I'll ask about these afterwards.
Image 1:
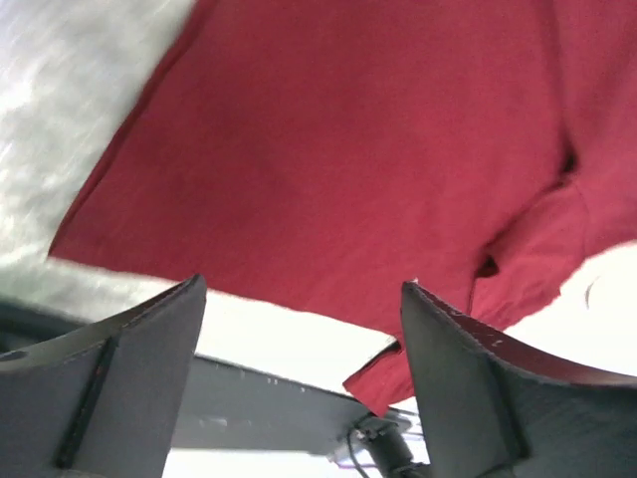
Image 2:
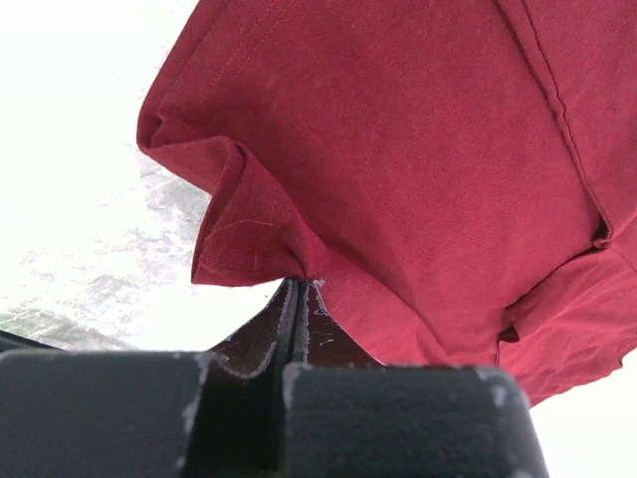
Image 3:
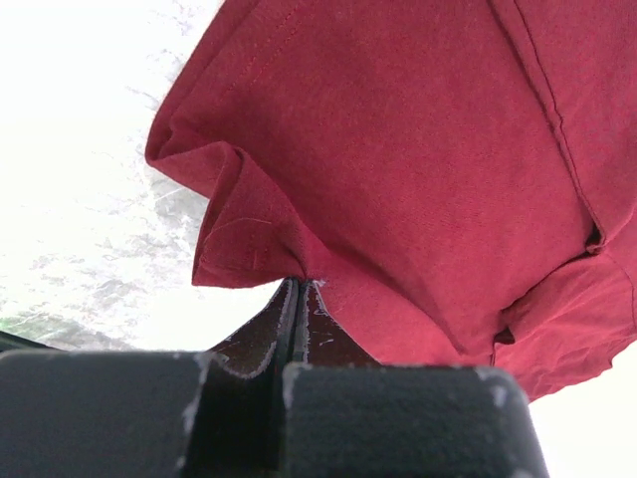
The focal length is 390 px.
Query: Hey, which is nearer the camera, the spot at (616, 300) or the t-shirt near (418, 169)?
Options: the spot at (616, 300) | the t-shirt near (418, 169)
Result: the t-shirt near (418, 169)
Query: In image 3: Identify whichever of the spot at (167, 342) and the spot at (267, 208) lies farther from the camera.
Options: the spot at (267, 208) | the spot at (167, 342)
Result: the spot at (167, 342)
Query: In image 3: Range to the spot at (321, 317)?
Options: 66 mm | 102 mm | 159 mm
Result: 102 mm
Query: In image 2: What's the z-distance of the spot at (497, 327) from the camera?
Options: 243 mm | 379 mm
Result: 379 mm
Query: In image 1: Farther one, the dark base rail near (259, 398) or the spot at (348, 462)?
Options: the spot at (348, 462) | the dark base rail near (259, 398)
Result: the spot at (348, 462)
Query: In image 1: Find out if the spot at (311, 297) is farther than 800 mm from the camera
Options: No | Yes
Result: No
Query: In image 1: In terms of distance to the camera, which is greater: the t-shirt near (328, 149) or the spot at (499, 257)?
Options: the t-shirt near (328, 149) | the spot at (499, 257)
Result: the spot at (499, 257)
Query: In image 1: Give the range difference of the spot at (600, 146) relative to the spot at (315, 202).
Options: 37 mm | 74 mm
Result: 74 mm
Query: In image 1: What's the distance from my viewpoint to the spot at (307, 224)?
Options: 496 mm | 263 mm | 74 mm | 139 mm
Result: 263 mm
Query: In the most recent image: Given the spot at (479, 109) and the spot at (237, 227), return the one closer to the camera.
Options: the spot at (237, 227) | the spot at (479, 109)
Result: the spot at (237, 227)
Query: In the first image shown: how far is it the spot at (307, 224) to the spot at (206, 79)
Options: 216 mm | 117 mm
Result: 117 mm
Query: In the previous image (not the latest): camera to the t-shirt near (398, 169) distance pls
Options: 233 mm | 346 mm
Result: 233 mm
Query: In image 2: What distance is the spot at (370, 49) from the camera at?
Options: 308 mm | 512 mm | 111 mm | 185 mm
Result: 185 mm
